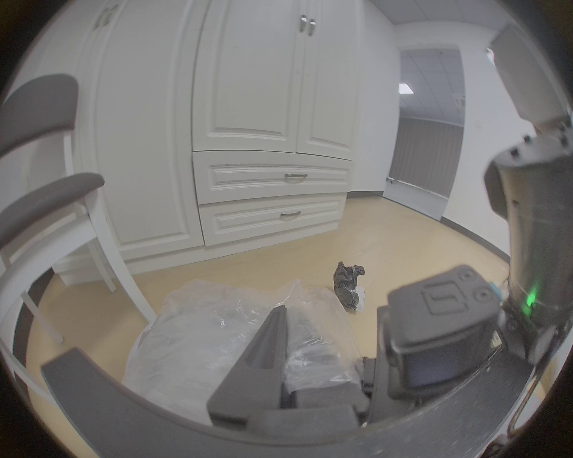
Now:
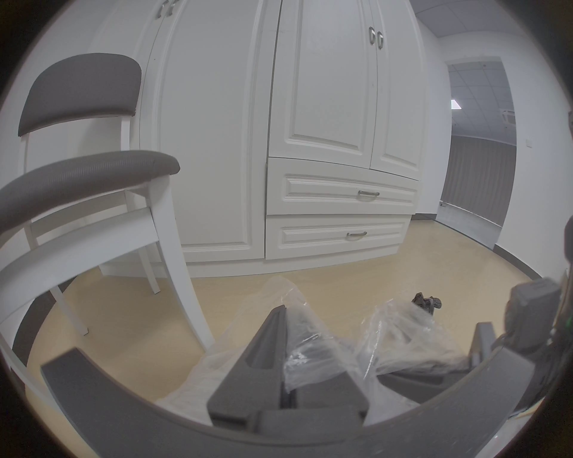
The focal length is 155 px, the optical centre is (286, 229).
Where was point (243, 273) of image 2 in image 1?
[188, 262]
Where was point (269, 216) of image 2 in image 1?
[200, 205]
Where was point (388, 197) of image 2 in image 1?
[317, 177]
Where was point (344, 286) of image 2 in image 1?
[282, 262]
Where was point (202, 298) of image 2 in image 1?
[153, 289]
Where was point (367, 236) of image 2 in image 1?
[302, 214]
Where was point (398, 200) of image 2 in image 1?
[329, 180]
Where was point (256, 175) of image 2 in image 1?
[184, 169]
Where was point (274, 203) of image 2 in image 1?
[203, 193]
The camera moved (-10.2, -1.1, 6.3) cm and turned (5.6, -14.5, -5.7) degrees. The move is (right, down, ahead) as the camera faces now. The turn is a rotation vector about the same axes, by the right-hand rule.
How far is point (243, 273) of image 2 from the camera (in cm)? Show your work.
Match in image 1: (188, 262)
Lens distortion: too large to triangulate
Depth by eye ≈ 59.9 cm
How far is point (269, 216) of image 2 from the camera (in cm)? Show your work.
Match in image 1: (200, 205)
Lens distortion: too large to triangulate
Depth by eye ≈ 51.2 cm
